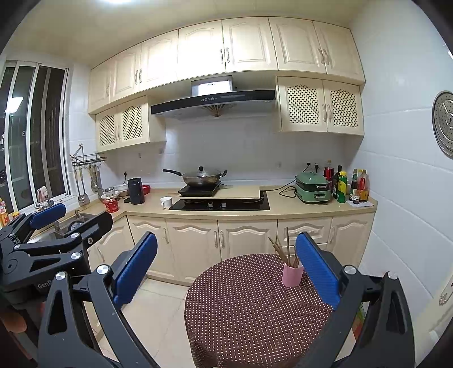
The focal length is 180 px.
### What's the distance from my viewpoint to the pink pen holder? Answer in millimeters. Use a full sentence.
The distance between the camera and the pink pen holder comes out to 557 millimeters.

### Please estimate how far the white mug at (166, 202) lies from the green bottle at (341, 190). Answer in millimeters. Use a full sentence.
Going straight from the white mug at (166, 202) to the green bottle at (341, 190) covers 1351 millimeters.

